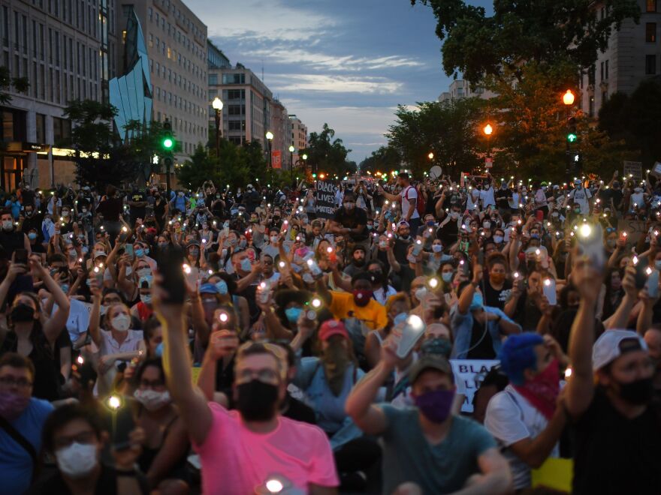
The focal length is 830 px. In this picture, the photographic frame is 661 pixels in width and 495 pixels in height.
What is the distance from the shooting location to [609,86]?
7344 centimetres

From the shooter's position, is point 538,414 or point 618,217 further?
point 618,217

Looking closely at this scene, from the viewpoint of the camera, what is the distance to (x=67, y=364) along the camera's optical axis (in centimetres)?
731

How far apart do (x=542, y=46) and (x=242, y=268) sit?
3667 cm

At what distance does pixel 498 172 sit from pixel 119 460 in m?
51.5

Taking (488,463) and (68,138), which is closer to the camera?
(488,463)

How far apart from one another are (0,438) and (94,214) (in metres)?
24.0

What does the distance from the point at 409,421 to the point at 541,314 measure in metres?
4.61

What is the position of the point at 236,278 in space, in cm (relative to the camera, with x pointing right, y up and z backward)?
(-123, -41, -1096)

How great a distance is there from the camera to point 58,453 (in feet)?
13.2

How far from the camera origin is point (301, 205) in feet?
74.9

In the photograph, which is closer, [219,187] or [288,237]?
[288,237]

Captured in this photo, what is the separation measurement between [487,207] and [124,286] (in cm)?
1447

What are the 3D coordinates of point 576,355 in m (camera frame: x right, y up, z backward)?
(1.18, -0.52, -3.97)

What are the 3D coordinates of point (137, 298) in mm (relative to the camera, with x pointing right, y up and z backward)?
(-2458, -647, -10594)

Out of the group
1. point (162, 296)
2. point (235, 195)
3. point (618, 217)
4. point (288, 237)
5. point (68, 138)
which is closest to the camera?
point (162, 296)

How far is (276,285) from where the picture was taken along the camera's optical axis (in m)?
9.11

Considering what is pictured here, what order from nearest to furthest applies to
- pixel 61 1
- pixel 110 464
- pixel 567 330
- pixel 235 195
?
1. pixel 110 464
2. pixel 567 330
3. pixel 235 195
4. pixel 61 1

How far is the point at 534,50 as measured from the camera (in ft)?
144

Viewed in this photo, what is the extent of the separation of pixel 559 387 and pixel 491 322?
2.34 m

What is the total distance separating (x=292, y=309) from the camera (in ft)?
25.3

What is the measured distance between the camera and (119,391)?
5508 mm

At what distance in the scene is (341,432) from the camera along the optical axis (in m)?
5.72
